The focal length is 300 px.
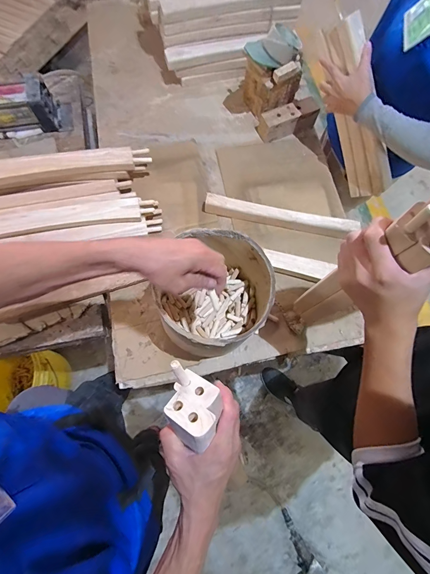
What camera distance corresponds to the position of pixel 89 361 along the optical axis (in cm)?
139.0

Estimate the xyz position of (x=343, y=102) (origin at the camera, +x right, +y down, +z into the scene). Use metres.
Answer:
(0.271, -0.388, 0.643)

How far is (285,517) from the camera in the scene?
1.213 meters

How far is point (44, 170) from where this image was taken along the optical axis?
68.4 cm

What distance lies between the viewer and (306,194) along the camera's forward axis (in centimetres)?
79.7

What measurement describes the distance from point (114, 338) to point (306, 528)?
1.158 meters

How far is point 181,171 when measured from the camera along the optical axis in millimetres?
788

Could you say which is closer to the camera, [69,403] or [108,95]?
[69,403]

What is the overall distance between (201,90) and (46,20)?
4.628 ft

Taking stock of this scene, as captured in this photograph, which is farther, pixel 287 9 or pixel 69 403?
pixel 287 9

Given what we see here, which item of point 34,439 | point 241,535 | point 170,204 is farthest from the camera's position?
point 241,535

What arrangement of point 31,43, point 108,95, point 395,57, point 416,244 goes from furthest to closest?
point 31,43 → point 108,95 → point 395,57 → point 416,244

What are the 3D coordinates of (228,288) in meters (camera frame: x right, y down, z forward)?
(0.030, 0.002, 0.653)

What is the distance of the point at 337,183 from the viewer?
90.5 cm

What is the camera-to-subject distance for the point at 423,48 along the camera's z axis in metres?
0.545

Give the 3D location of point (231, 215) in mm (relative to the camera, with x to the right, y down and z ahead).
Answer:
(41, -179, 763)

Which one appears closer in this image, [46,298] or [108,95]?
[46,298]

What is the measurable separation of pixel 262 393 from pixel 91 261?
3.866 feet

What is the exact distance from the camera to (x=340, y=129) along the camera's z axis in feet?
2.346

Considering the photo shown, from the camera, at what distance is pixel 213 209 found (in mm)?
761

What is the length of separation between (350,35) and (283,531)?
1.574 meters

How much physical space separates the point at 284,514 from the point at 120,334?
1.086 meters

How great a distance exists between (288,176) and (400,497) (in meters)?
0.690
